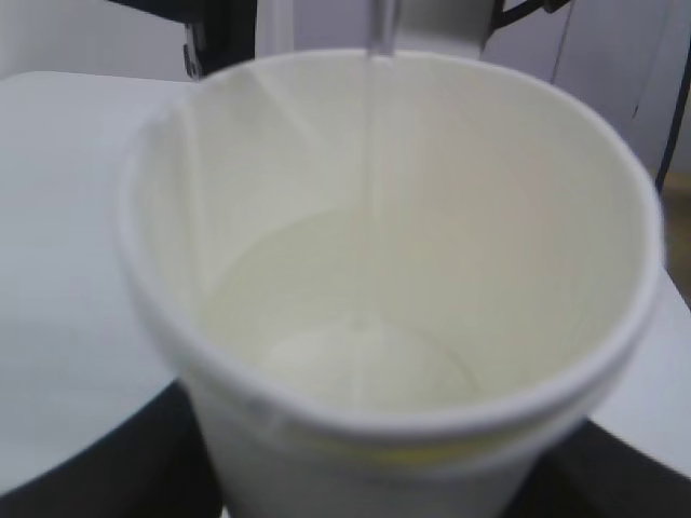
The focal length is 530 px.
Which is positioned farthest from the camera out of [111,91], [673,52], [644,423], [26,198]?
[673,52]

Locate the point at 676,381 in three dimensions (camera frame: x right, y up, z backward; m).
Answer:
(0.146, -0.062, -0.236)

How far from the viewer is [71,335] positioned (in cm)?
24.1

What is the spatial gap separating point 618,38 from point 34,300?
32.33 inches

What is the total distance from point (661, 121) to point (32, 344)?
3.009 feet

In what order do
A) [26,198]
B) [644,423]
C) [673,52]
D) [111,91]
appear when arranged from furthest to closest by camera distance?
1. [673,52]
2. [111,91]
3. [26,198]
4. [644,423]

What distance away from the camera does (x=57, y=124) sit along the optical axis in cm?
43.1

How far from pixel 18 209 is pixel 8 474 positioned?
0.189 metres

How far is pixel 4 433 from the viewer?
19.8 centimetres

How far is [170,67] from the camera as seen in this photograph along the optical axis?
0.538 m

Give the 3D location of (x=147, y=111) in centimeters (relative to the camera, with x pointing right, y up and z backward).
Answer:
(-17.2, 11.3, -46.4)

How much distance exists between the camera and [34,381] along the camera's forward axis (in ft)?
0.718

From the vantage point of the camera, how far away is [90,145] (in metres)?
0.404

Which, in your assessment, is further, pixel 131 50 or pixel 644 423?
pixel 131 50

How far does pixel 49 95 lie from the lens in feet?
1.588

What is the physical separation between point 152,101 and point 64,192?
0.170 m

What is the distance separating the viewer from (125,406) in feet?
0.687

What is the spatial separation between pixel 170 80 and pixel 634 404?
49.7cm

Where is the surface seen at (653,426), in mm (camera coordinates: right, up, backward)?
(124, -75, -216)

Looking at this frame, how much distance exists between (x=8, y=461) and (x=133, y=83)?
1.361 ft

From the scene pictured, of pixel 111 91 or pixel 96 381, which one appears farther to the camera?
pixel 111 91

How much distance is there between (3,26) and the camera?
0.505 meters

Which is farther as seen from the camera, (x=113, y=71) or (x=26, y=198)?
(x=113, y=71)
